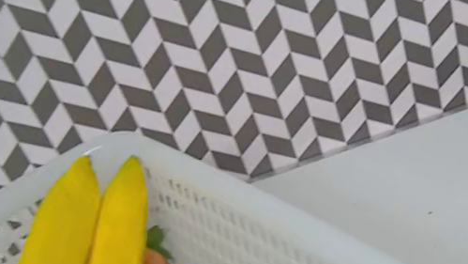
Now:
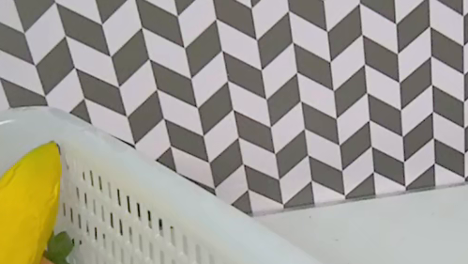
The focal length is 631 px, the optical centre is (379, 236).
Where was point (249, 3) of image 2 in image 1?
[243, 4]
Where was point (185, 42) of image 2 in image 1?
[198, 45]
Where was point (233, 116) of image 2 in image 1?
[245, 96]
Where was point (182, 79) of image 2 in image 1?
[200, 75]
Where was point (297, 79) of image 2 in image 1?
[292, 56]
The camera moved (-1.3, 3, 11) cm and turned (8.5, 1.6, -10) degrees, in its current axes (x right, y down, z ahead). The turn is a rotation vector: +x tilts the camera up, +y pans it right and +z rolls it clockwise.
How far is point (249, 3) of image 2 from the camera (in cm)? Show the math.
Same point in image 1: (243, 4)
Lens distortion: small, but non-square pixels can throw off triangulation
Estimated depth ≈ 42.2 cm
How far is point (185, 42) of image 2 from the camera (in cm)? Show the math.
Same point in image 1: (198, 45)
Lens distortion: small, but non-square pixels can throw off triangulation
Estimated depth ≈ 42.7 cm
